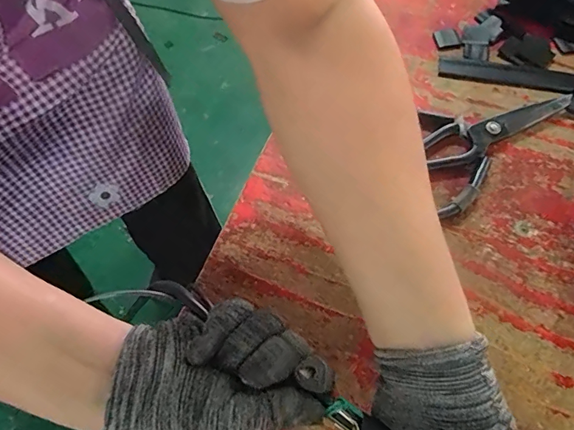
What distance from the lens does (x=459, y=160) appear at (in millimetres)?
365

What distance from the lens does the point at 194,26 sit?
149.9cm

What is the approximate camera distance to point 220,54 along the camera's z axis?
1.467 m

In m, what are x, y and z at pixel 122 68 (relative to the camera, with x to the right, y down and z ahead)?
(-0.193, -0.172, 0.515)

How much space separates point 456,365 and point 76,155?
0.513m

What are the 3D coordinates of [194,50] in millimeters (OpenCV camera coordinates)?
(-308, -550, 1449)

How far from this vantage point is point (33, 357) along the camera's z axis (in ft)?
0.762

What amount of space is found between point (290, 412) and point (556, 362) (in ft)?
0.650

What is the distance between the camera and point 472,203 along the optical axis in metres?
0.348

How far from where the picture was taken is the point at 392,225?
23.0cm

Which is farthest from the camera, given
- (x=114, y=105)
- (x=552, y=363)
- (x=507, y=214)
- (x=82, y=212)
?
(x=82, y=212)

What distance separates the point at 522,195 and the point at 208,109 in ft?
3.765

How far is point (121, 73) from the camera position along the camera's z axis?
1.700ft

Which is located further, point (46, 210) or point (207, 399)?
point (46, 210)

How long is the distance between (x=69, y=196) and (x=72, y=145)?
0.076 meters

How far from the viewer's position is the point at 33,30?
43.7 centimetres

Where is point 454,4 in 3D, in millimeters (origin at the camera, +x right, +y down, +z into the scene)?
(184, -232, 460)

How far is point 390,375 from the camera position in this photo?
23.3 centimetres

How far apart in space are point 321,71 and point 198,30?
1.428 meters

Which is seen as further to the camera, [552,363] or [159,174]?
[159,174]

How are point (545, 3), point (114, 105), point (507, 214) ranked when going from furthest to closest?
point (114, 105)
point (545, 3)
point (507, 214)

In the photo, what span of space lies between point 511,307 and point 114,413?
0.882ft
